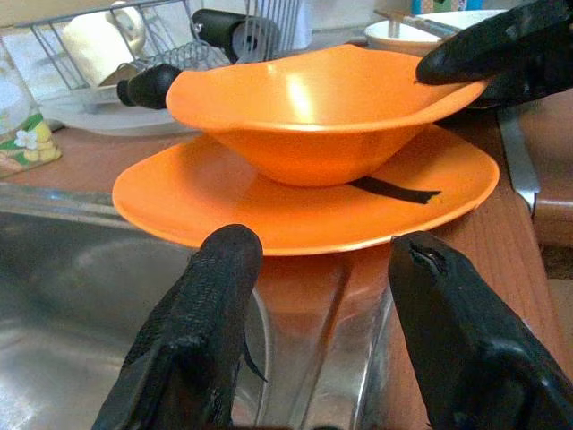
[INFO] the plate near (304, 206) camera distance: 21.1 centimeters
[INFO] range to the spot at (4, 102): 32.1 centimeters
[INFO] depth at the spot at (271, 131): 14.9 centimeters
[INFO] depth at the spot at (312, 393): 12.8 centimeters
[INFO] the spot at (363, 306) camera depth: 15.7 centimeters
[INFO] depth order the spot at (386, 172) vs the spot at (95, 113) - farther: The spot at (95, 113)
